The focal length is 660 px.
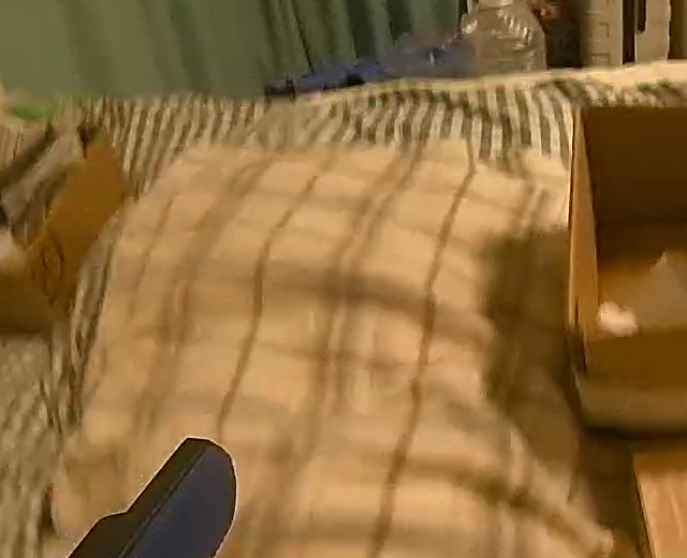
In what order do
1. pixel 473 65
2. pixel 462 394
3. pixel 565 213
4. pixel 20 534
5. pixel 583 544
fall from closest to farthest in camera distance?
pixel 583 544
pixel 462 394
pixel 20 534
pixel 565 213
pixel 473 65

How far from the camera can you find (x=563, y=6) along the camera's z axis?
1988 mm

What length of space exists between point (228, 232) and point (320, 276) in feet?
0.252

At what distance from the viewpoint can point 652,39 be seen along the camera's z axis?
1.833 metres

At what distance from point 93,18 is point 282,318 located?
1.093 meters

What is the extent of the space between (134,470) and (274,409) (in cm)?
8.2

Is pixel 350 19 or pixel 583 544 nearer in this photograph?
pixel 583 544

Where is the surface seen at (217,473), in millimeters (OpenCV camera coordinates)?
(-22, 33, 108)

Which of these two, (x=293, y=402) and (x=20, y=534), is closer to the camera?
(x=293, y=402)

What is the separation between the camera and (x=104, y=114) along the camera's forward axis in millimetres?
772

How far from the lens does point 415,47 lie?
224.6 centimetres

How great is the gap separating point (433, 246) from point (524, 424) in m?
0.145

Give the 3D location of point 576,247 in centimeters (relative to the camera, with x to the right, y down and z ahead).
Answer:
(11.9, -1.6, 32.5)

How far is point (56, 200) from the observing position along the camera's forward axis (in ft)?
1.857

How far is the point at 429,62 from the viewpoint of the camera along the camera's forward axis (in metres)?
2.091

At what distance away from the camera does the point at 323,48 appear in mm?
2437

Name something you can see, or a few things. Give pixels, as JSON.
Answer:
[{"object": "water jug", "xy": [500, 29]}]

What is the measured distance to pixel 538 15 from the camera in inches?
76.34
